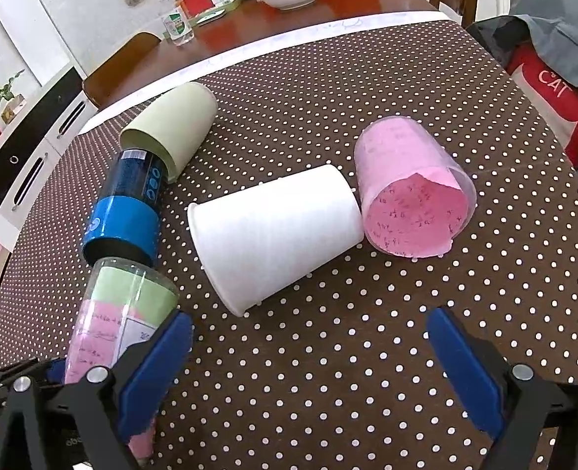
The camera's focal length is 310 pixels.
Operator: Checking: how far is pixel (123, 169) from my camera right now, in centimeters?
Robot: The range from the camera to pixel (123, 169) is 23.9 centimeters.
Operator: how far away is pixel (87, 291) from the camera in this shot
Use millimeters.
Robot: Along the camera's viewing axis, pixel (87, 291) is 173 millimeters out.
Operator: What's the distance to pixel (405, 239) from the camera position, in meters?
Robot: From the lens, pixel (405, 239) is about 0.168 meters away.
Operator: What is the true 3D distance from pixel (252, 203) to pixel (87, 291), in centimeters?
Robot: The 3D distance between pixel (252, 203) and pixel (87, 291) comes to 13.2 centimeters.
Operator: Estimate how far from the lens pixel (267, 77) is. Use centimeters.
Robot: From the viewpoint of this photo, pixel (267, 77) is 37.2 centimeters away.
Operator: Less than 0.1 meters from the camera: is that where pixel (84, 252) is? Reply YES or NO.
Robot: NO.
